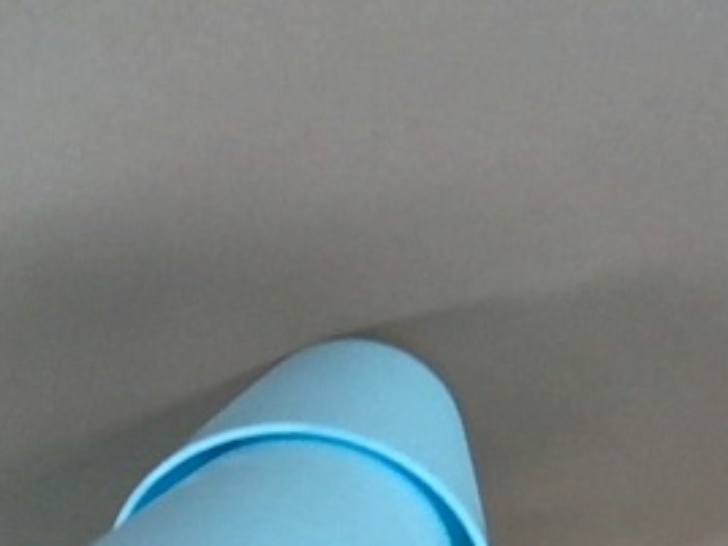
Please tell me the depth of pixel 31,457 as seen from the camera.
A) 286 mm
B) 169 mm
A)
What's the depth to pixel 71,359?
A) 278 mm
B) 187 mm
A)
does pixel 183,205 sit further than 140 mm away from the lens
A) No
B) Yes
B)
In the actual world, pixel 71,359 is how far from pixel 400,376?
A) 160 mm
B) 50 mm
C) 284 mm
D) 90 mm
D)
